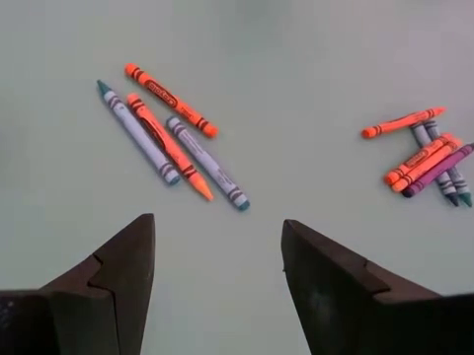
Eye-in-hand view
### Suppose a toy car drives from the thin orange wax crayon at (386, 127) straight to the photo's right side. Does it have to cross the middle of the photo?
no

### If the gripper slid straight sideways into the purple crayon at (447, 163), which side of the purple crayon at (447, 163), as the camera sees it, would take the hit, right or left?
left

